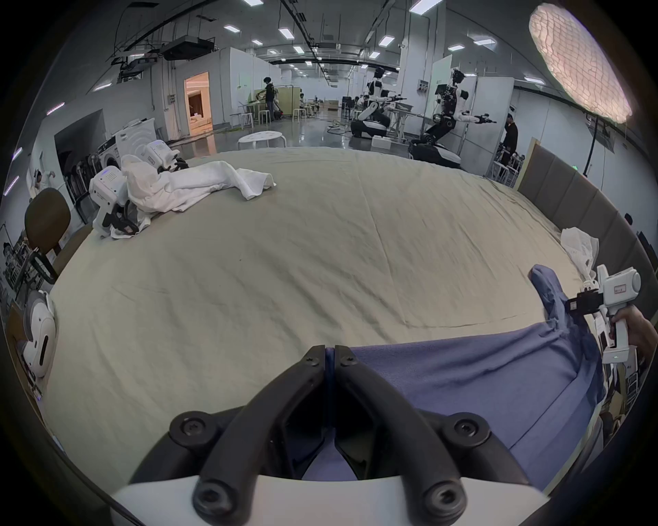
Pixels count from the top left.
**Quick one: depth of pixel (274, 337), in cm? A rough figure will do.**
approximately 19 centimeters

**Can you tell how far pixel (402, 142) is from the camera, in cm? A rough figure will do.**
approximately 309 centimeters

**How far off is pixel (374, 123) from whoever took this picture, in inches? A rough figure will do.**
approximately 120 inches

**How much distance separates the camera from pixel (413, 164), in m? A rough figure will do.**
approximately 0.66 meters

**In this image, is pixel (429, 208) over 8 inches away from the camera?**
yes

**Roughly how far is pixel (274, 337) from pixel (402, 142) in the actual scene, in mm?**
approximately 4035 millimeters

